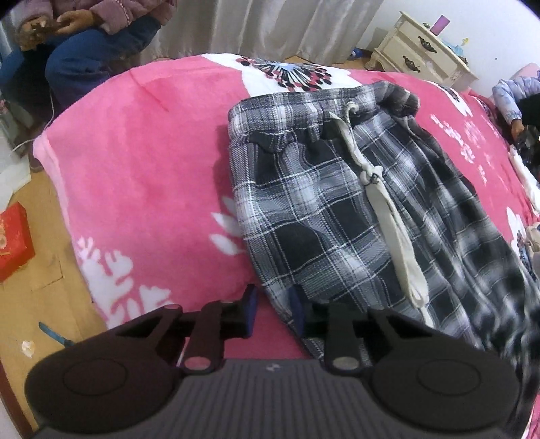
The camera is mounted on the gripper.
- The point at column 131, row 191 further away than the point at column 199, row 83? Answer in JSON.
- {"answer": false}
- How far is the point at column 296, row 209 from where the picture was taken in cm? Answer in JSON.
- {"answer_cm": 17.0}
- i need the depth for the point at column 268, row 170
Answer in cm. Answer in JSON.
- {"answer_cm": 17.3}
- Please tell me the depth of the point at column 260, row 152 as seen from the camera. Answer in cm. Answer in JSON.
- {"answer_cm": 17.0}
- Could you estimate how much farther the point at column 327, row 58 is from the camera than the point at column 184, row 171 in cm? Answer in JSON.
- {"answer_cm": 102.8}
